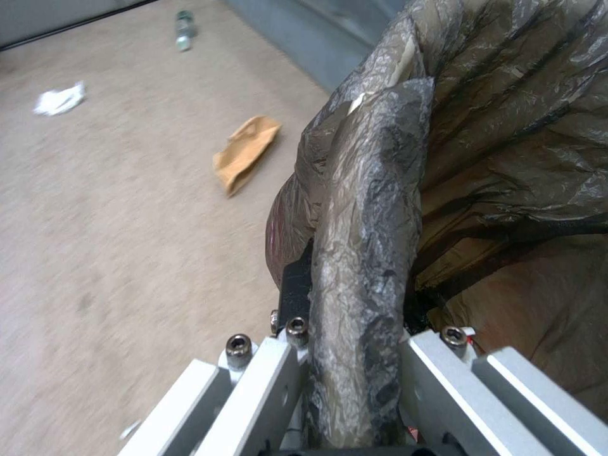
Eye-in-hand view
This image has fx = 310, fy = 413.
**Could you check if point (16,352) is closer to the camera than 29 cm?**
no

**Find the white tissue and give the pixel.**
(59,99)

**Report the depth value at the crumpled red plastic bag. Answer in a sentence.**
I'd need a view that shows the crumpled red plastic bag, and this one doesn't.

